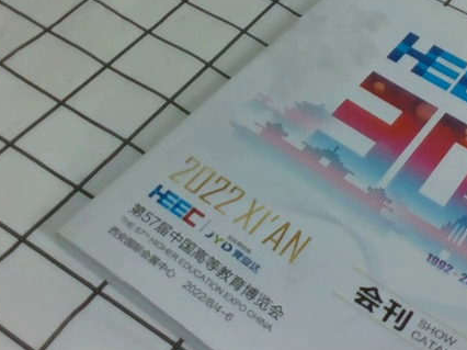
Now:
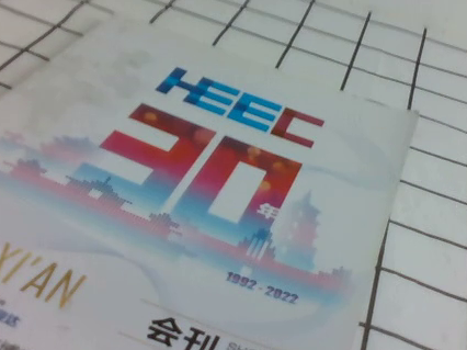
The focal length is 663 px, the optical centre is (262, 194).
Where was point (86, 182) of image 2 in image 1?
[318, 149]
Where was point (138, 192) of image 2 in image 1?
[360, 164]
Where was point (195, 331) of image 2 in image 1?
[393, 303]
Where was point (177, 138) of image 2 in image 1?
[400, 112]
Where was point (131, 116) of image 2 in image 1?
[361, 85]
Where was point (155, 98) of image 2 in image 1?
[385, 66]
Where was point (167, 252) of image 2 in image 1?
[378, 227]
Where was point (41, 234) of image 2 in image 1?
[279, 195]
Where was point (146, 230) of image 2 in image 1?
[363, 203]
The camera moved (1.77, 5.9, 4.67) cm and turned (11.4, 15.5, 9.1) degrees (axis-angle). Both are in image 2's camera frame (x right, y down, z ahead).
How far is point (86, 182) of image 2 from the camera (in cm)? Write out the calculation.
Match in image 1: (318, 149)
Lens distortion: small
Corrected for the turn = (318, 149) rotated by (-11.4, -15.5, -9.1) degrees = (140, 288)
Shift in y = 288 - 182 = 106 px
Pixels from centre = 288 - 194 = 94 px
Depth = (focal length · move down - pixels from centre · move ahead) / shift = (663 · 5.9 - 94 · 4.67) / 106 = (3911.7 - 438.98) / 106 = 3472.72 / 106 = 32.8 cm
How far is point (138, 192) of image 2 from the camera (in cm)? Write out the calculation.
Match in image 1: (360, 164)
Lens distortion: small
Corrected for the turn = (360, 164) rotated by (-11.4, -15.5, -9.1) degrees = (184, 296)
Shift in y = 296 - 192 = 104 px
Pixels from centre = 296 - 194 = 102 px
Depth = (focal length · move down - pixels from centre · move ahead) / shift = (663 · 5.9 - 102 · 4.67) / 104 = (3911.7 - 476.34) / 104 = 3435.36 / 104 = 33.0 cm
